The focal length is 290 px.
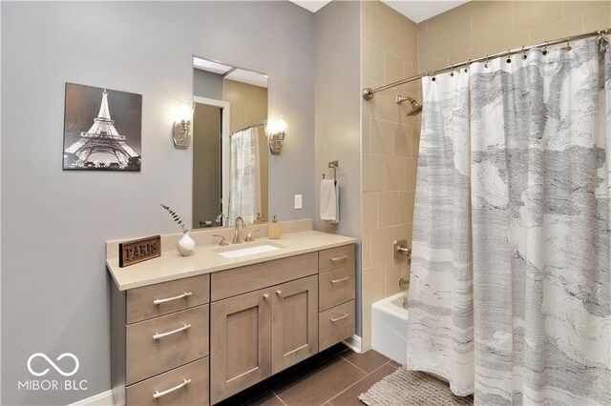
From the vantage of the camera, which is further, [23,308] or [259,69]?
[259,69]

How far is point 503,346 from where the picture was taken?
4.93ft

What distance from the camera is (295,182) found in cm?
250

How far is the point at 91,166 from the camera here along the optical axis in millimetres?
1625

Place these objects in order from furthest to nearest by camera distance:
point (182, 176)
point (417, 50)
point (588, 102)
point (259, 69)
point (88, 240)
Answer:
point (417, 50)
point (259, 69)
point (182, 176)
point (88, 240)
point (588, 102)

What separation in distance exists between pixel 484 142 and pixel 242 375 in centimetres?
184

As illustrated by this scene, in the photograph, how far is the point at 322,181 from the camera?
242 cm

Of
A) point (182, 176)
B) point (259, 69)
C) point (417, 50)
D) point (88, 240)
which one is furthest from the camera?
point (417, 50)

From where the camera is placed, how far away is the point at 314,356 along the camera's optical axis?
7.18 feet

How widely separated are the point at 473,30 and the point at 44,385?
3.83 metres

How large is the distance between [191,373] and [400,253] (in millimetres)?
1811

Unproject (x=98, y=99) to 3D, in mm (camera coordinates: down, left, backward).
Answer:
(-582, 1162, -1642)

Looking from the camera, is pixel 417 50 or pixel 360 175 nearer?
pixel 360 175

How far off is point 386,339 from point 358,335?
0.20 m

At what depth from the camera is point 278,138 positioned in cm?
237

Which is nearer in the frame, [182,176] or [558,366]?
[558,366]

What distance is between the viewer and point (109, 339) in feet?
5.58

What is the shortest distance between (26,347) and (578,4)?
12.7ft

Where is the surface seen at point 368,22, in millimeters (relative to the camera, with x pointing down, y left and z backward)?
(-1406, -486, -2270)

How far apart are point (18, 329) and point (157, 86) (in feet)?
4.95

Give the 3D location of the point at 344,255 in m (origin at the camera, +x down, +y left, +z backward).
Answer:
(0.39, -0.28, -2.14)

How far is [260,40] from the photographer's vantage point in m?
2.30

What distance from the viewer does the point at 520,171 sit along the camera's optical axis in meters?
1.49
